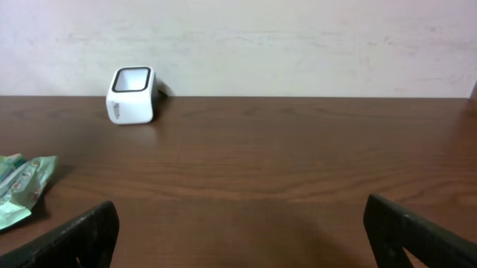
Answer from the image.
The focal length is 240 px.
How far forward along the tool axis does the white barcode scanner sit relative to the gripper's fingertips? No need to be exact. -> 0.39 m
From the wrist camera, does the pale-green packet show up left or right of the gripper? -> left
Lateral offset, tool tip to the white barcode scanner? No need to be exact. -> left: 0.20 m
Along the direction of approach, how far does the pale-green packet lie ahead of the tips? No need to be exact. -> 0.17 m
